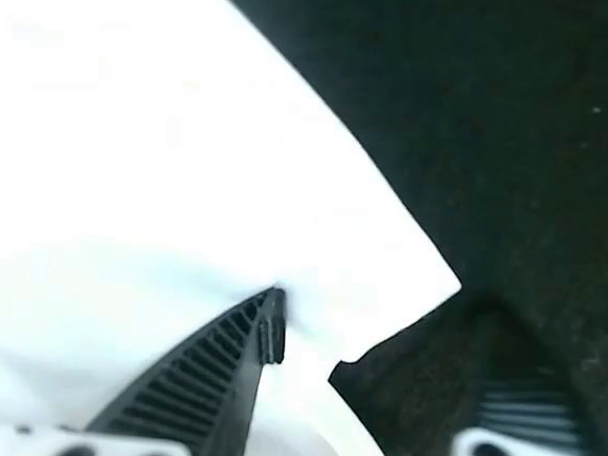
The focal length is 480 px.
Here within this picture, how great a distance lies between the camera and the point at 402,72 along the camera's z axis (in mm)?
108

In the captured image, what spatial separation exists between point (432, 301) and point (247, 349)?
5.2 centimetres

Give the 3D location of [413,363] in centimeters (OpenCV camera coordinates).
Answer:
(3.1, 3.8, 13.5)

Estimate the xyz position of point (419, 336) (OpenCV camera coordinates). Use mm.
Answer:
(32, 30, 132)

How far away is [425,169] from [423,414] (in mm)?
73

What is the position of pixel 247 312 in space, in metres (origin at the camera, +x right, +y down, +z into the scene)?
(-0.014, 0.021, 0.119)

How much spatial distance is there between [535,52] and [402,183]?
4.0cm

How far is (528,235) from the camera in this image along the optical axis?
0.392ft

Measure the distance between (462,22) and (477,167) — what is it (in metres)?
0.032

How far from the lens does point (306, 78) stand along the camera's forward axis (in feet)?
0.359

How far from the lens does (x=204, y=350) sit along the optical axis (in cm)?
10.3

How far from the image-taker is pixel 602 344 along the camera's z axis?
0.424ft

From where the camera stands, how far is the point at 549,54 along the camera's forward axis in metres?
0.105

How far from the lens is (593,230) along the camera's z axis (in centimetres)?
11.8

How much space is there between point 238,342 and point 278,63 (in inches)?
2.50

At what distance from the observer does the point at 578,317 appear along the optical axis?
0.127 meters

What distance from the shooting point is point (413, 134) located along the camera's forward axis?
0.370 feet

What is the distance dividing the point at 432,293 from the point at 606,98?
0.060 meters
